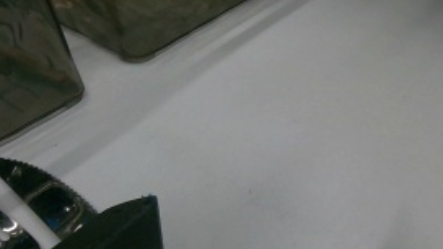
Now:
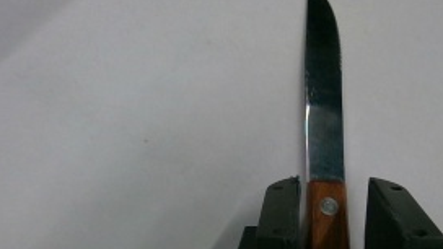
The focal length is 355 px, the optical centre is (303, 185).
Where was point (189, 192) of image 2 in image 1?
[284, 238]
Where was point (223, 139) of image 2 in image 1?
[310, 198]
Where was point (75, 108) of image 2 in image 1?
[192, 163]
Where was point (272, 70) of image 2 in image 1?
[345, 148]
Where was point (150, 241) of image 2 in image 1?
out of view
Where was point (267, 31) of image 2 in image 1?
[339, 119]
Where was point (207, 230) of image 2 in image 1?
out of view
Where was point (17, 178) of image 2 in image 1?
hidden
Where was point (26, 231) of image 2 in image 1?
out of view
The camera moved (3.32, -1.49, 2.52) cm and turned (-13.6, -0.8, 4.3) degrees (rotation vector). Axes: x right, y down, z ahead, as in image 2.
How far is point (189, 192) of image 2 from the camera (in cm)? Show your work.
In image 1: (284, 238)
Lens distortion: small
Corrected for the turn = (284, 238) rotated by (13.6, 0.8, -4.3) degrees = (290, 154)
Shift in x = 290 - 189 = 101 px
Pixels from centre = 290 - 303 = -13 px
Depth = (focal length * move right - pixels from centre * move ahead) / shift = (355 * 3.32 - (-13) * 2.52) / 101 = (1178.6 - (-32.76)) / 101 = 1211.36 / 101 = 12.0 cm
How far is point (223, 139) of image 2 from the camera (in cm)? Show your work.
In image 1: (310, 198)
Lens distortion: small
Corrected for the turn = (310, 198) rotated by (13.6, 0.8, -4.3) degrees = (313, 112)
Shift in x = 313 - 223 = 90 px
Pixels from centre = 313 - 303 = 10 px
Depth = (focal length * move right - pixels from centre * move ahead) / shift = (355 * 3.32 - 10 * 2.52) / 90 = (1178.6 - 25.2) / 90 = 1153.4 / 90 = 12.8 cm
